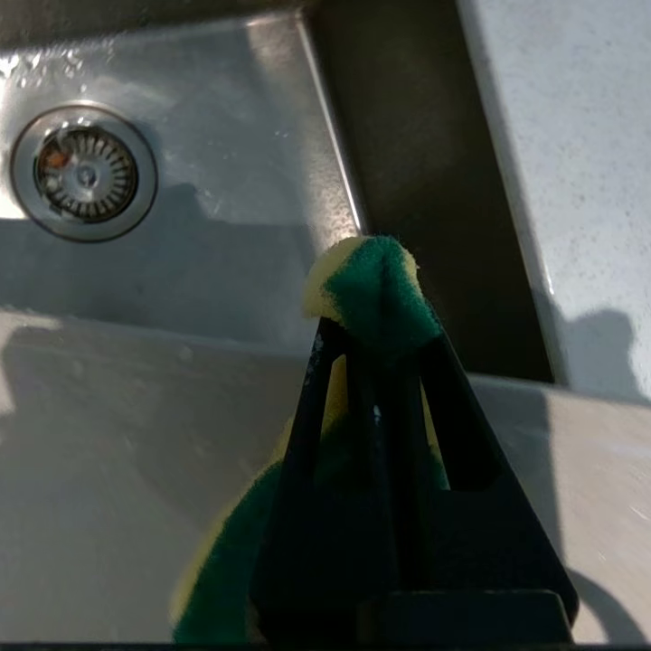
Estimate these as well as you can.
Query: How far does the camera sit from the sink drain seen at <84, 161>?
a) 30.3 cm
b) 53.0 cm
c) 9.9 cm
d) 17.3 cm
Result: b
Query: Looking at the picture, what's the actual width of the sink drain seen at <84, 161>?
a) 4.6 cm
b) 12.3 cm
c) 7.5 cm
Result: b
